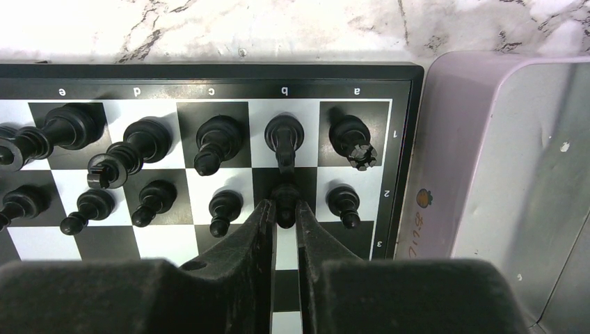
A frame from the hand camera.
Do I correct left or right to get aligned with the black pawn near 158,193? Use a full sentence.

Horizontally, the black pawn near 158,193 is offset from the gripper to the left.

